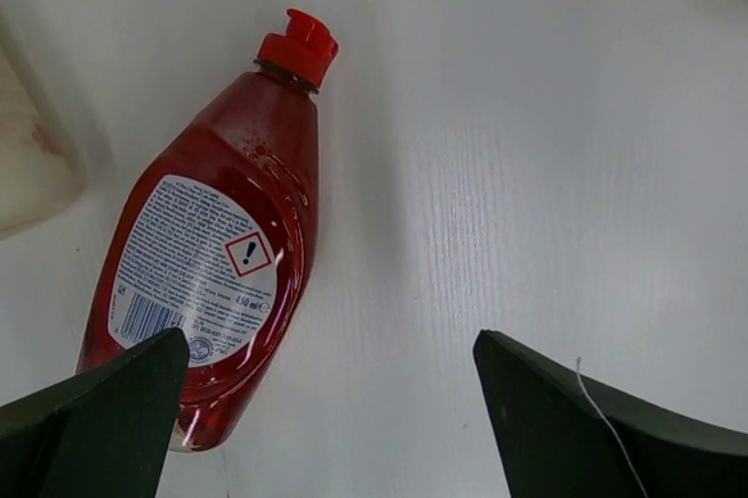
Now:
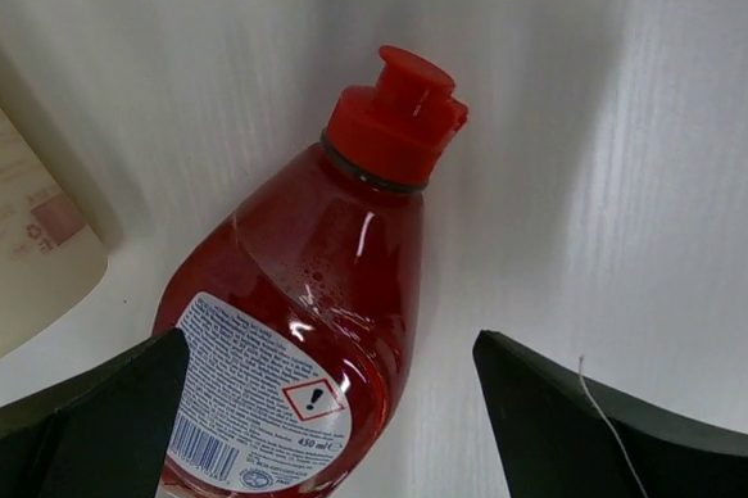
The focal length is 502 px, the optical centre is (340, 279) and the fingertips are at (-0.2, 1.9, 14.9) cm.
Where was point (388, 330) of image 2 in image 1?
[302, 186]
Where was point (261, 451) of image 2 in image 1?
[205, 314]
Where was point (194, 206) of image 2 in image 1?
[149, 149]
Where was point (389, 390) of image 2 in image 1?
[304, 247]
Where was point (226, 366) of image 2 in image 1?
[181, 231]
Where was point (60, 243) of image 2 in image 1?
[52, 153]
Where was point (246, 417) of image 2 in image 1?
[195, 279]
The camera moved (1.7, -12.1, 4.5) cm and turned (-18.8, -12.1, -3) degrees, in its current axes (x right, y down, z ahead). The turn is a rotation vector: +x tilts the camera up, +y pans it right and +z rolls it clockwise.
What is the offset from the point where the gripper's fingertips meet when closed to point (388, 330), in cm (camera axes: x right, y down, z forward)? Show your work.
Match in image 1: (302, 186)
Lens distortion: small
With the camera's turn undone = (302, 186) rotated by (18.8, 12.1, 3) degrees = (422, -4)
Parallax in y = -4 - 330 = -334 px
Pixels from centre = -4 - 279 = -283 px
Depth = (focal length * move down - pixels from centre * move ahead) / parallax = (502 * (-12.1) - (-283) * 4.5) / (-334) = (-6074.2 - (-1273.5)) / (-334) = -4800.7 / (-334) = 14.4 cm
Right of the camera = (x - centre x) * depth / focal length = (388 - 340) * 14.4 / 502 = 1.4 cm
Down from the camera = (y - centre y) * depth / focal length = (330 - 279) * 14.4 / 502 = 1.5 cm
Offset = (right, down, depth) - fingertips = (1.4, 1.5, 14.4) - (-0.2, 1.9, 14.9) = (1.6, -0.4, -0.5) cm
Would the fingertips close on that exact spot? yes
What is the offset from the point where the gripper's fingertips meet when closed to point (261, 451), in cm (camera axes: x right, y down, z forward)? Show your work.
Match in image 1: (205, 314)
Lens distortion: small
With the camera's turn undone = (205, 314) rotated by (18.8, 12.1, 3) degrees = (315, 143)
Parallax in y = 143 - 451 = -308 px
Pixels from centre = 143 - 279 = -136 px
Depth = (focal length * move down - pixels from centre * move ahead) / parallax = (502 * (-12.1) - (-136) * 4.5) / (-308) = (-6074.2 - (-612)) / (-308) = -5462.2 / (-308) = 17.7 cm
Right of the camera = (x - centre x) * depth / focal length = (261 - 340) * 17.7 / 502 = -2.8 cm
Down from the camera = (y - centre y) * depth / focal length = (451 - 279) * 17.7 / 502 = 6.1 cm
Offset = (right, down, depth) - fingertips = (-2.8, 6.1, 17.7) - (-0.2, 1.9, 14.9) = (-2.6, 4.2, 2.8) cm
Would the fingertips close on that exact spot? no
